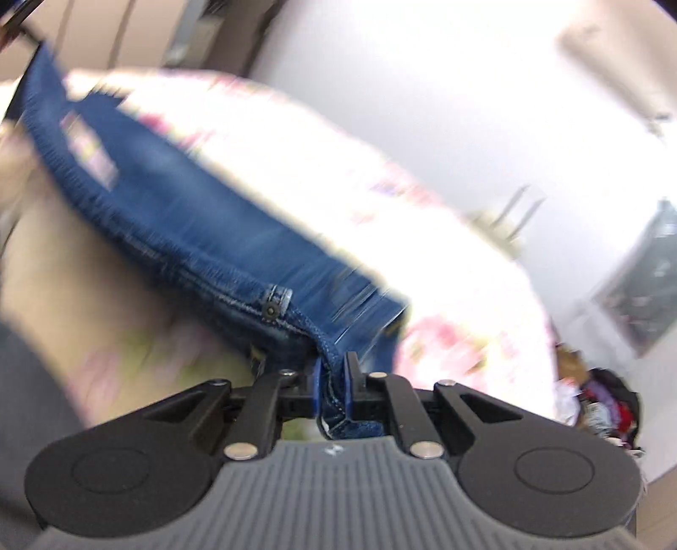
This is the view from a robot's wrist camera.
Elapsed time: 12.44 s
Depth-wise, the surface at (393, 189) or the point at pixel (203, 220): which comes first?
point at pixel (203, 220)
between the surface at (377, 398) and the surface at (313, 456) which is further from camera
surface at (377, 398)
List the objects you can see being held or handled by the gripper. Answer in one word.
Jeans
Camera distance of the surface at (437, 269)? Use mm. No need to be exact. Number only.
681
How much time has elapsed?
The elapsed time is 12.44 s.
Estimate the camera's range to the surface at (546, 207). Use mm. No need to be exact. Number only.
1702
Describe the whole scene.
A black and grey gripper is holding the edge of a piece of blue denim clothing, which is stretched up toward the upper left. Behind it is a bed or similar surface covered in pale fabric with a pink floral pattern, next to a white wall. A pile of mixed, colourful items sits in the background on the right.
